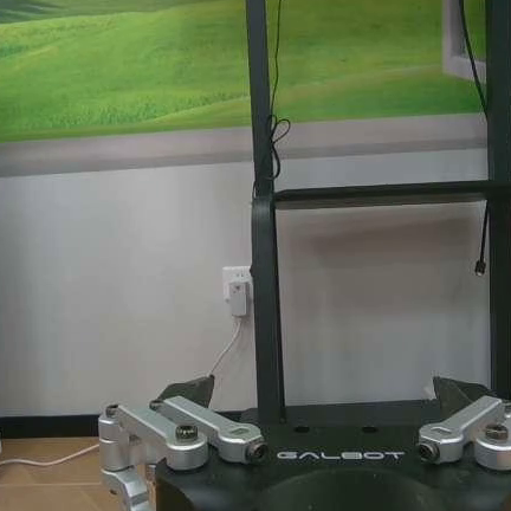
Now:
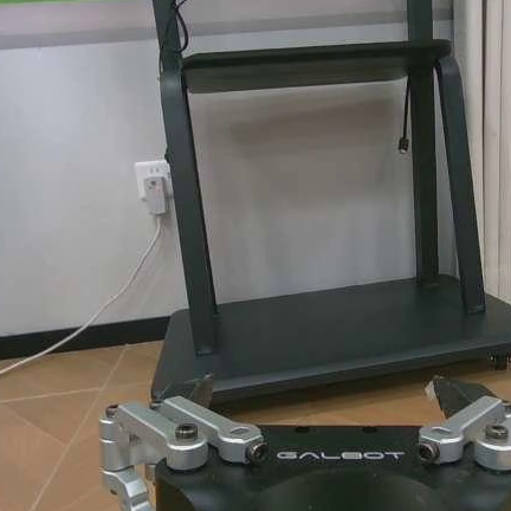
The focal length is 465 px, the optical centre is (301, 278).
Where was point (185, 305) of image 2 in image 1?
[255, 402]
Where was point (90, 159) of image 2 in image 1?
[185, 261]
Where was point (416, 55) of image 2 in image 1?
[494, 190]
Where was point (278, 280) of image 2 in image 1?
[347, 387]
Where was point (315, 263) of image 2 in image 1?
[385, 372]
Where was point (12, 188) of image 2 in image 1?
[117, 283]
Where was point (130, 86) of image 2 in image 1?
[227, 201]
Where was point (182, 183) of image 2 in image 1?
[264, 300]
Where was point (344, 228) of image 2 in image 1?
[417, 340]
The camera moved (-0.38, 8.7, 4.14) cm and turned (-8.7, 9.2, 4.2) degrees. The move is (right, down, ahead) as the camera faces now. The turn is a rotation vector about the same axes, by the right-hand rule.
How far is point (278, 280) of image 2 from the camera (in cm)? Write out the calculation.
Match in image 1: (347, 387)
Lens distortion: small
With the camera's turn undone = (347, 387) rotated by (8.7, -9.2, -4.2) degrees = (277, 313)
Parallax in y = 313 - 280 = 33 px
Pixels from centre = 313 - 278 = 35 px
Depth = (focal length × move down - pixels from centre × move ahead) / parallax = (465 × 8.7 - 35 × 4.14) / 33 = (4045.5 - 144.9) / 33 = 3900.6 / 33 = 118.2 cm
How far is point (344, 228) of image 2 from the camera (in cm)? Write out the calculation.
Match in image 1: (417, 340)
Lens distortion: small
With the camera's turn undone = (417, 340) rotated by (8.7, -9.2, -4.2) degrees = (341, 263)
Parallax in y = 263 - 228 = 35 px
Pixels from centre = 263 - 278 = -15 px
Depth = (focal length × move down - pixels from centre × move ahead) / parallax = (465 × 8.7 - (-15) × 4.14) / 35 = (4045.5 - (-62.1)) / 35 = 4107.6 / 35 = 117.4 cm
